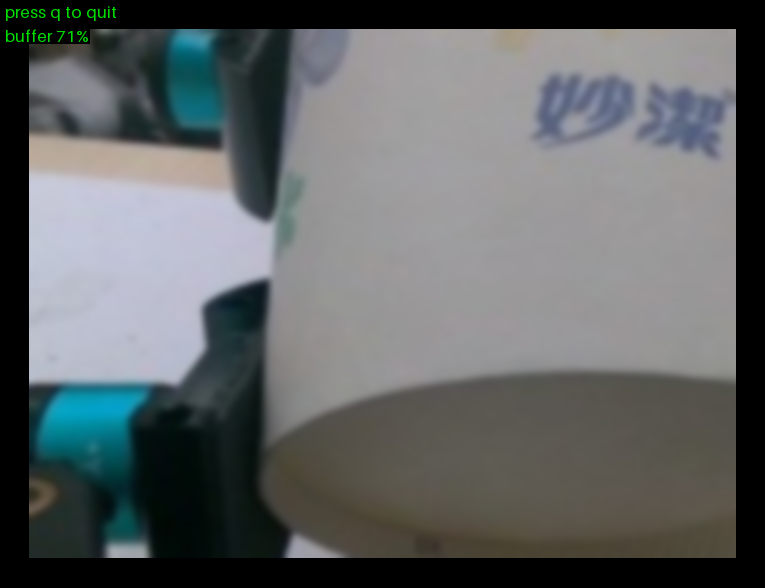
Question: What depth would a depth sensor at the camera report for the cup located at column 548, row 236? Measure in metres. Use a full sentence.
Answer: Relative to the camera, the cup located at column 548, row 236 sits at a depth of 0.059 m.

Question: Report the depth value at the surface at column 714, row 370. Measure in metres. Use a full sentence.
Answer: Looking through the camera, the surface at column 714, row 370 is about 0.057 m away.

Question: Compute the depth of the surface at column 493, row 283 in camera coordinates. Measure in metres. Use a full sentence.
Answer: The camera's distance to the surface at column 493, row 283 comes out to 0.060 m.

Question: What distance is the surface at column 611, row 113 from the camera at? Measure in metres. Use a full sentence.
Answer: The surface at column 611, row 113 is at a depth of 0.062 m.

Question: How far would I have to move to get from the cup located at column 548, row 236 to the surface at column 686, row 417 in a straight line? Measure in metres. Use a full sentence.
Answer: Going straight from the cup located at column 548, row 236 to the surface at column 686, row 417 covers 0.018 m.

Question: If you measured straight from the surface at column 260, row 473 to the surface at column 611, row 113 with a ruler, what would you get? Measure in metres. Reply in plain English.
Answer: Straight-line distance, the surface at column 260, row 473 to the surface at column 611, row 113: 0.043 m.

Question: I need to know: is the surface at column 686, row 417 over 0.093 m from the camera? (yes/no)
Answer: no

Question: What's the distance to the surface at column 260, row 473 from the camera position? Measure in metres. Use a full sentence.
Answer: Measured from the camera, the surface at column 260, row 473 is 0.078 m away.

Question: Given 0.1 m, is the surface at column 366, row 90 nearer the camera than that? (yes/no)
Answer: yes

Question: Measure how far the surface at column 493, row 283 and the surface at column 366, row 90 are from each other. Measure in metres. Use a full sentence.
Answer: The surface at column 493, row 283 and the surface at column 366, row 90 sit about 0.021 m from each other.

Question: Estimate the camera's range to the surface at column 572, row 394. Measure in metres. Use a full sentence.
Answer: The z-distance from the camera to the surface at column 572, row 394 is 0.060 m.

